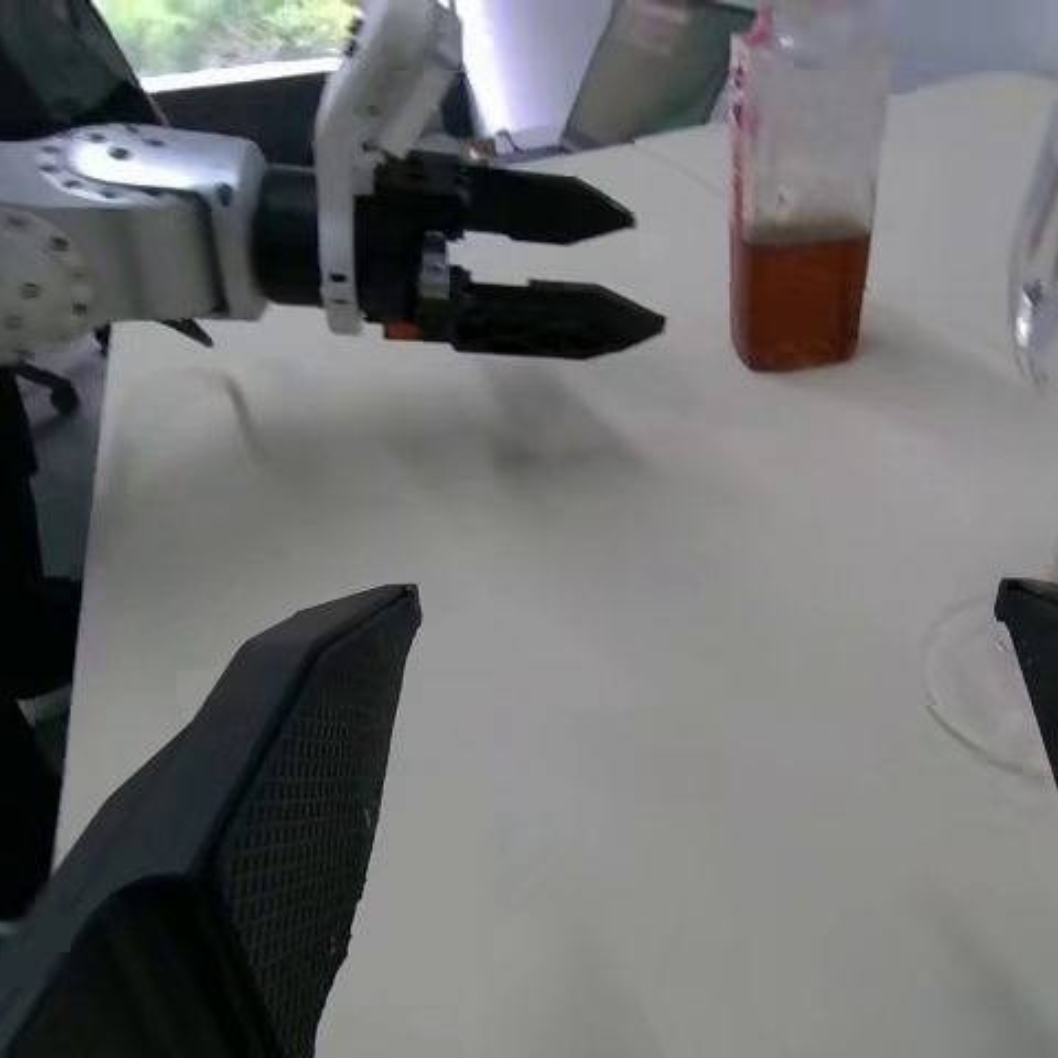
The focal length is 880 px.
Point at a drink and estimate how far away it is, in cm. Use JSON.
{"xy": [799, 292], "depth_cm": 37.6}
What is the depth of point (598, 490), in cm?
32.6
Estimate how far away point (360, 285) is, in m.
0.301
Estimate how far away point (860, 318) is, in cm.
38.9
